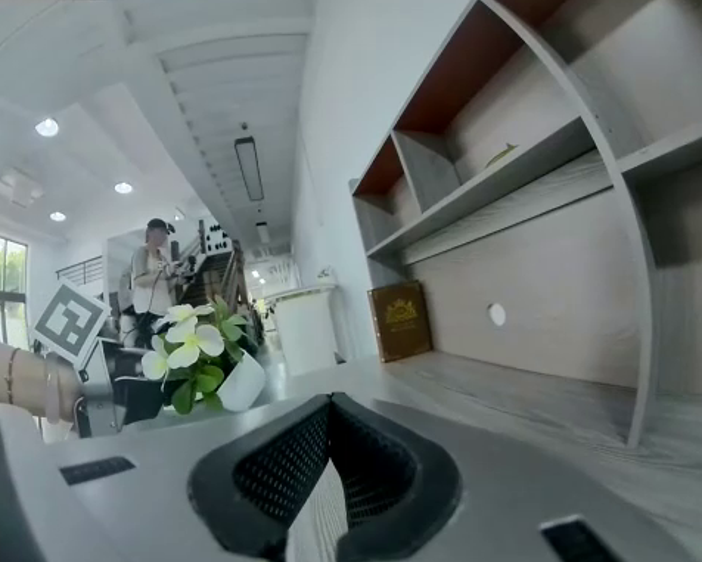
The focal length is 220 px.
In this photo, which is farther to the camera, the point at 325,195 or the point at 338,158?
the point at 325,195

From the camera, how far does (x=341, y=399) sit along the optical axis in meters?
0.099

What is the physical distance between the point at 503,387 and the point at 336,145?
127.8 centimetres

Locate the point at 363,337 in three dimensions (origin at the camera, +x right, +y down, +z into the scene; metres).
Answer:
(0.079, 0.340, 1.326)

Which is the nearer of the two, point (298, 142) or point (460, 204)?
point (460, 204)

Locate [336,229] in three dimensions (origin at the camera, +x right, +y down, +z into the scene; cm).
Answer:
(-8.8, -33.5, 141.8)

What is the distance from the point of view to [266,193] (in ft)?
10.675

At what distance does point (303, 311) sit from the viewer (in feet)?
3.995

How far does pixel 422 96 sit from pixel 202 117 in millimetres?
2329

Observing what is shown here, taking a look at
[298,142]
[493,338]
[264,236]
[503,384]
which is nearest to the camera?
[503,384]

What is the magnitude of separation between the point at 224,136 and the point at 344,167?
1825mm

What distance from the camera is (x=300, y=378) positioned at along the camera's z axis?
0.642 m

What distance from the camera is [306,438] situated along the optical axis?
8.1 centimetres

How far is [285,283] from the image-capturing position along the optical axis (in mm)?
3912

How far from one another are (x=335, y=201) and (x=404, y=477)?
1.408 meters

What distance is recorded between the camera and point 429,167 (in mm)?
432

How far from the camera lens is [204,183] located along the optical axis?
2353 mm
